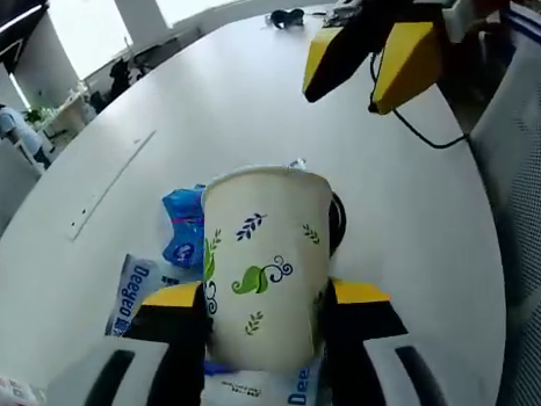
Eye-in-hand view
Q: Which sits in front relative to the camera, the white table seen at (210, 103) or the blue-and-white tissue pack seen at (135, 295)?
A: the blue-and-white tissue pack
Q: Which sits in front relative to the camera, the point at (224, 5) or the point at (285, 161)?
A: the point at (285, 161)
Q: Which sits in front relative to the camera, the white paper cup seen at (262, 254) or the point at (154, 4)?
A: the white paper cup seen at (262, 254)
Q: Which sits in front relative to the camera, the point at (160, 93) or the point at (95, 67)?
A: the point at (160, 93)
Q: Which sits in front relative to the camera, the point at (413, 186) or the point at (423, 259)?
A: the point at (423, 259)
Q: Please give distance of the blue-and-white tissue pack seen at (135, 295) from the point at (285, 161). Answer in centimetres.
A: 23.4 centimeters
